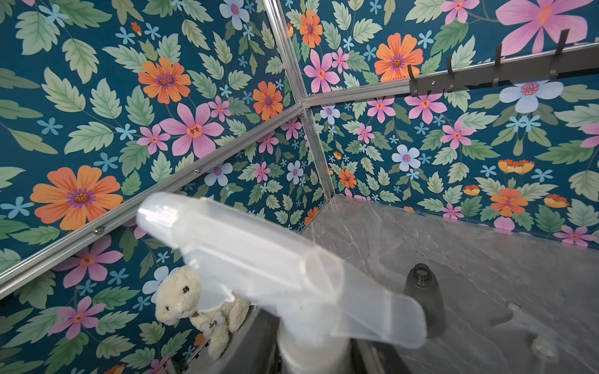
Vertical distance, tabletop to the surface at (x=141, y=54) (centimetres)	60.2
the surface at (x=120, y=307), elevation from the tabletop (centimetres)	18.5
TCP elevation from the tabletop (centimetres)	42.7
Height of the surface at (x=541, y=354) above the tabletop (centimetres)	0.0
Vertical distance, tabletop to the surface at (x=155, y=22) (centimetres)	65.0
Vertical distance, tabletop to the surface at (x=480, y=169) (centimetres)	15.0
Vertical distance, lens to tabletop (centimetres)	51.6
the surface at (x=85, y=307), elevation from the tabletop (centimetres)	23.4
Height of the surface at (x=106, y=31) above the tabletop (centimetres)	64.7
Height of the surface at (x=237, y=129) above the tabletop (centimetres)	38.6
